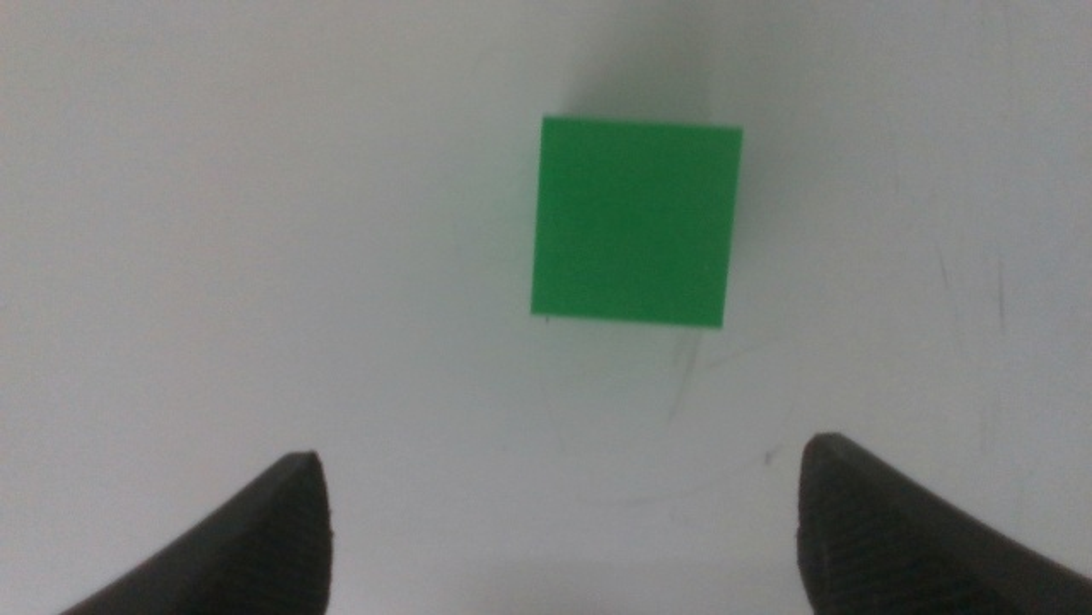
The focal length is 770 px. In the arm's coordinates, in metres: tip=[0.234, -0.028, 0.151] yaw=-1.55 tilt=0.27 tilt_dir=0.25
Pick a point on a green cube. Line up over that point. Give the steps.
Green cube: pixel (635, 176)
Spot straight below the gripper: (589, 350)
Offset right in the image ≈ 0.014 m
Offset up in the image ≈ 0.052 m
Image right, in the arm's axes = (cos(yaw), sin(yaw)) = (cos(-1.55), sin(-1.55)) = (0.021, -1.000)
Image up, in the arm's axes = (-sin(yaw), cos(yaw)) = (1.000, 0.021)
Move = offset right × image right + offset up × image up = 0.014 × (0.021, -1.000) + 0.052 × (1.000, 0.021) = (0.052, -0.013) m
Goal = tip + move = (0.234, -0.028) + (0.052, -0.013) = (0.286, -0.041) m
Distance to move = √(0.052² + (-0.013)²) = 0.054 m
Already lined up (within 0.02 m)? 0.054 ≥ 0.02, so no
